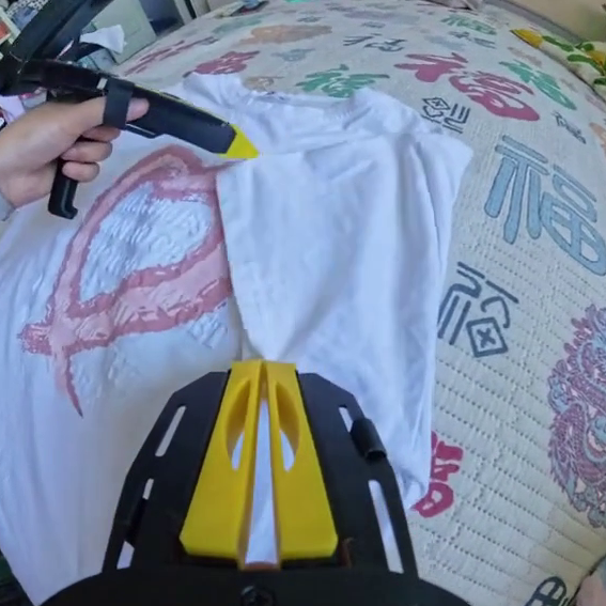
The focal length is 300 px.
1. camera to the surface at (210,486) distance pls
6.0 centimetres.
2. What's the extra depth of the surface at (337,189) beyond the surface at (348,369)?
6.3 centimetres.
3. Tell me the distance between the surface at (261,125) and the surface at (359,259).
19.5 centimetres.
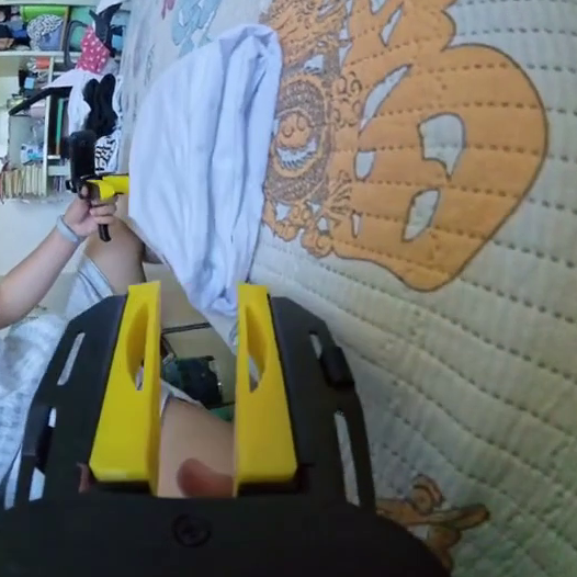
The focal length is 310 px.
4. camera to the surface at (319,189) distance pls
13.8 centimetres.
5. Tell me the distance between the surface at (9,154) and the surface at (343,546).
305.6 centimetres.
